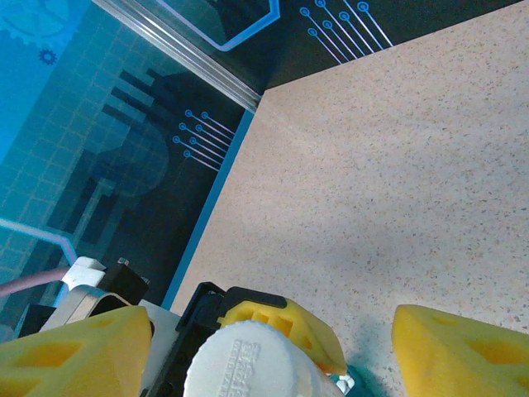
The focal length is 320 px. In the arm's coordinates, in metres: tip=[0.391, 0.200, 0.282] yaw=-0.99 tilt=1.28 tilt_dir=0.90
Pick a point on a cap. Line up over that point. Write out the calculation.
Cap: pixel (248, 364)
Spot straight below the gripper: below the picture
Offset right in the picture ≈ -0.021 m
Offset up in the picture ≈ -0.007 m (measured parallel to the ground, though from here the point appears above the landing spot)
Picture right, in the arm's axes = (cos(yaw), sin(yaw)) = (cos(-0.99), sin(-0.99)) = (0.549, -0.836)
Picture up, in the arm's axes = (-sin(yaw), cos(yaw)) = (0.836, 0.549)
Move = offset right · picture right + offset up · picture up = -0.021 · (0.549, -0.836) + (-0.007) · (0.836, 0.549) = (-0.017, 0.014) m
Target = tip + move = (0.391, 0.200) + (-0.017, 0.014) = (0.374, 0.214) m
Distance to move = √((-0.017)² + 0.014²) = 0.022 m
Lined up already (within 0.02 m)? 0.022 ≥ 0.02, so no
